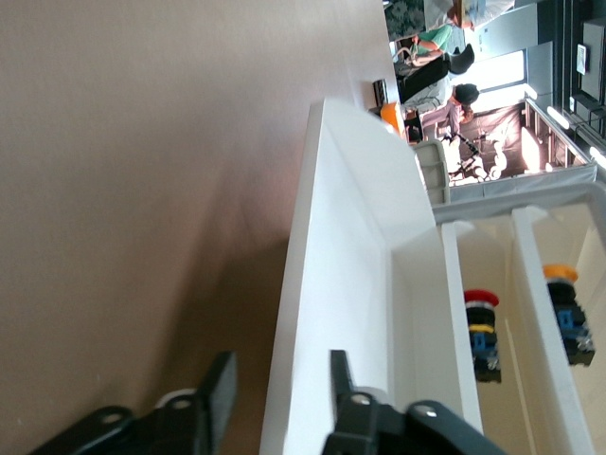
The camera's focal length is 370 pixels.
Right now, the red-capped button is 236 mm from the gripper tips.
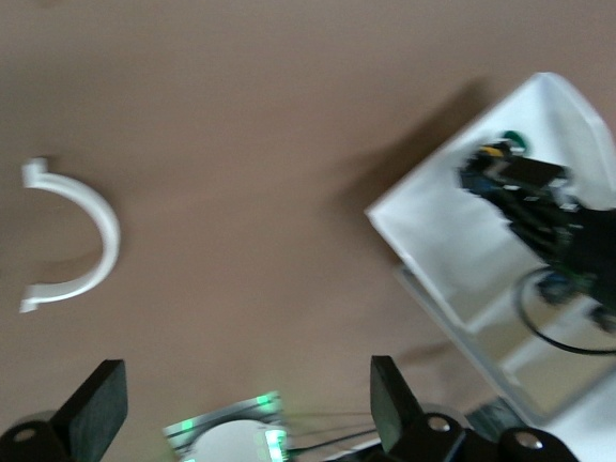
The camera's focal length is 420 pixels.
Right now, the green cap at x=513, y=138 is 447 mm from the gripper tips.
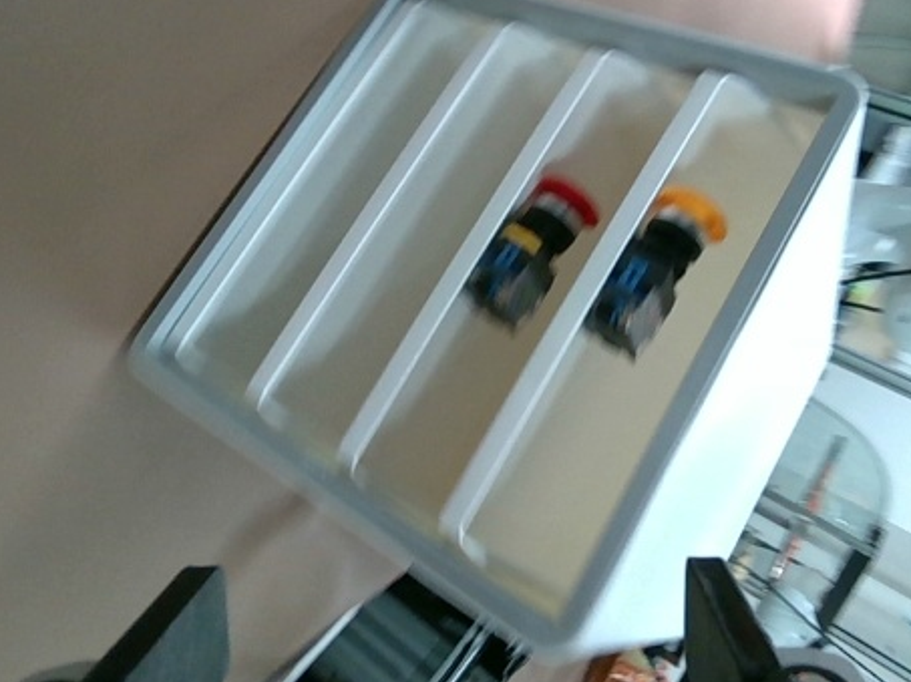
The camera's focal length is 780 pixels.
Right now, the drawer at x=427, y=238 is 272 mm from the gripper tips.
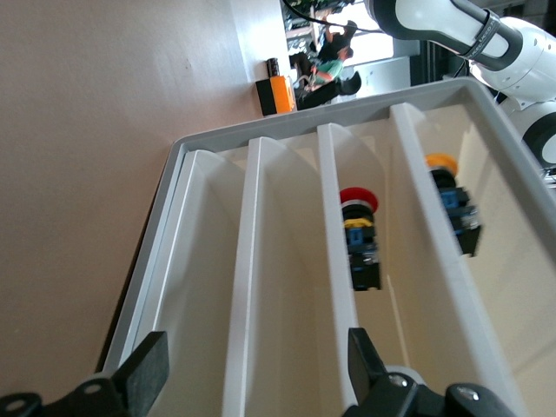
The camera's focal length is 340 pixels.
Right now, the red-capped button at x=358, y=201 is 143 mm from the gripper tips.
